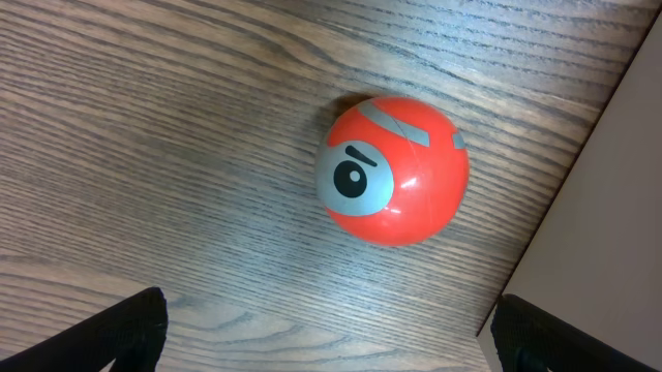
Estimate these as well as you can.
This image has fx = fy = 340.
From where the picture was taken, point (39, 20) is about 145 mm away.
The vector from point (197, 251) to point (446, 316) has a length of 148 mm.
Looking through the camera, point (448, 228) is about 176 mm away.
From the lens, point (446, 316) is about 197 mm away.
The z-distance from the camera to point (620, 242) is 126 mm.
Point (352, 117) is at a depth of 119 mm.
